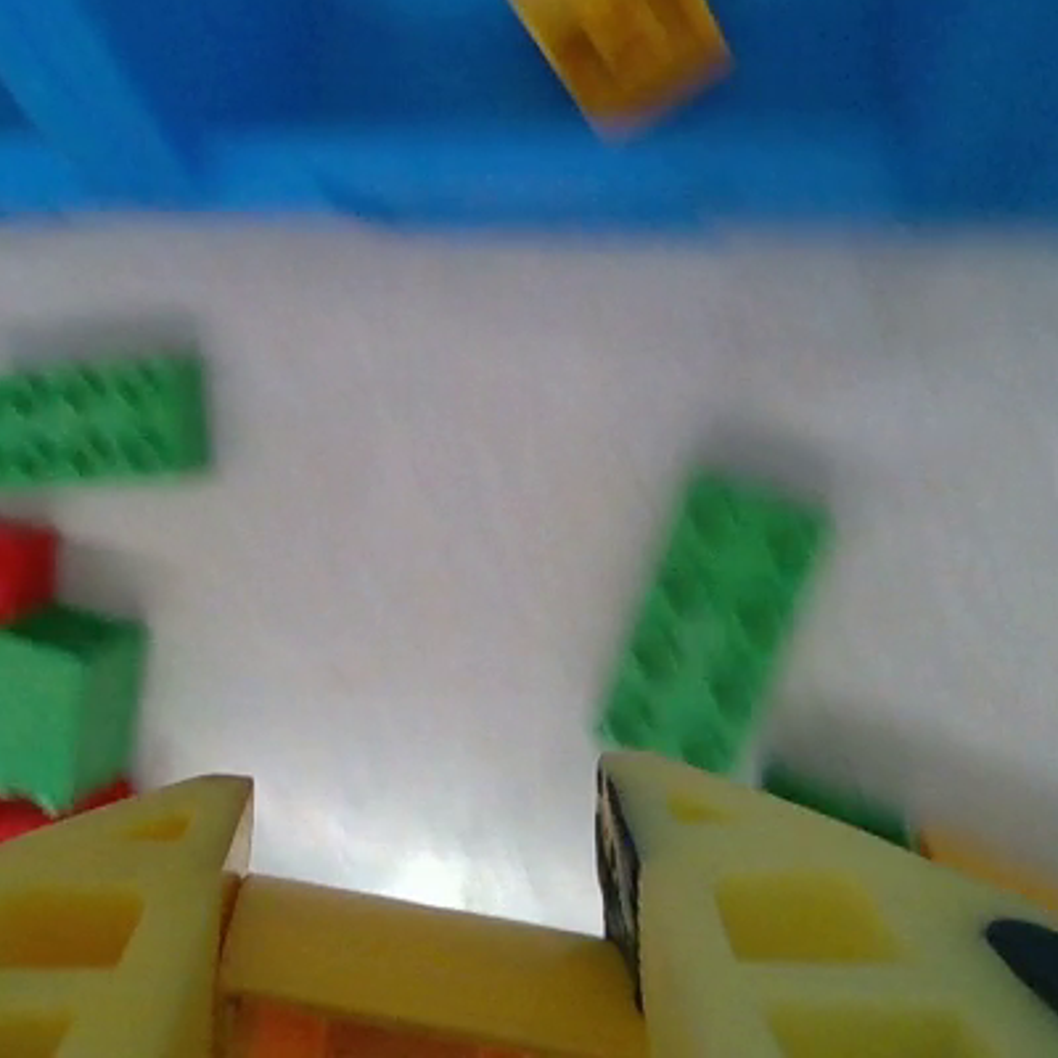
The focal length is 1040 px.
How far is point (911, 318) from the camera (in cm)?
21.7
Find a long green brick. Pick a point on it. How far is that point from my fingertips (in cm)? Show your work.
Where the fingertips would meet: at (416, 818), depth ≈ 9.3 cm
Long green brick: at (715, 609), depth ≈ 21.5 cm
Ahead = object depth - fingertip depth = 21.5 - 9.3 = 12.2 cm
Right of the fingertips ≈ 6.4 cm
Down from the fingertips ≈ 0.3 cm
Distance = sqrt(ahead^2 + right^2 + down^2) = sqrt(12.2^2 + 6.4^2 + 0.3^2) = 13.8 cm
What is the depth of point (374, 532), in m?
0.257
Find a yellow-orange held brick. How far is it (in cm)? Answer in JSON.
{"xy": [413, 966], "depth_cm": 7.6}
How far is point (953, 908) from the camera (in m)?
0.065
